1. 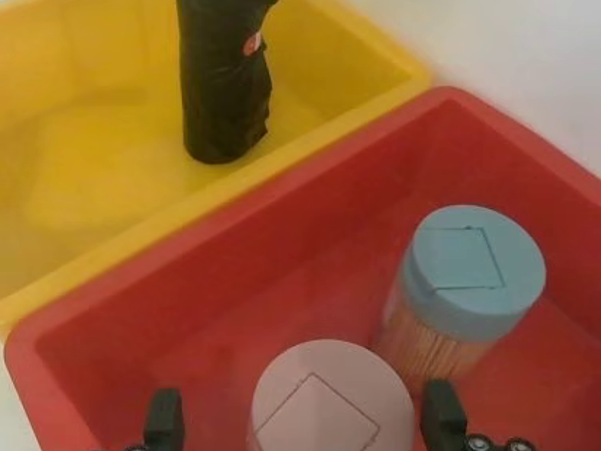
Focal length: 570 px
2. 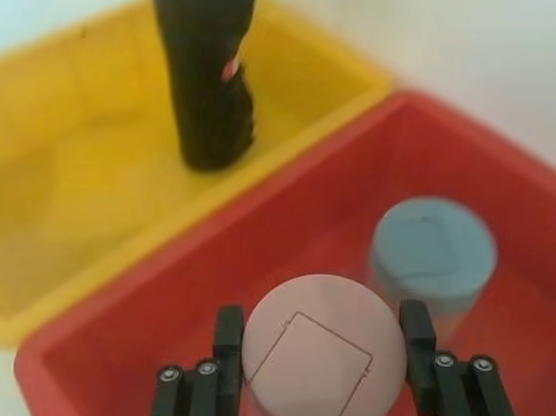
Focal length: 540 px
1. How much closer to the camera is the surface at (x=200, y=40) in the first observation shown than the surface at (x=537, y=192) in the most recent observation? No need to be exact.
3 inches
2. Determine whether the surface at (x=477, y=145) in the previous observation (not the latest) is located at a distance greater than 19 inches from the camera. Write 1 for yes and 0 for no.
0
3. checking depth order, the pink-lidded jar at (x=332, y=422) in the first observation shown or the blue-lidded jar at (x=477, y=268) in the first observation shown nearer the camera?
The pink-lidded jar
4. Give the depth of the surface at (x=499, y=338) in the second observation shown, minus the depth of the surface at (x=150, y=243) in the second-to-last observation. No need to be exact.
5 inches
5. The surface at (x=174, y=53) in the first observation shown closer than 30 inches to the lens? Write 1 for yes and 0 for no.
1
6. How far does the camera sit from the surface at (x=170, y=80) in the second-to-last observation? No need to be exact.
14 inches
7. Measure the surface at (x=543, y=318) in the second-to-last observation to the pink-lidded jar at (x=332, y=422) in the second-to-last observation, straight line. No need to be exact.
6 inches
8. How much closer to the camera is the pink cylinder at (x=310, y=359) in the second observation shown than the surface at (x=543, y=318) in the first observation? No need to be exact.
5 inches
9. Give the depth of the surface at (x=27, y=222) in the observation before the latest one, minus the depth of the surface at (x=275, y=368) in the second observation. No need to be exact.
5 inches
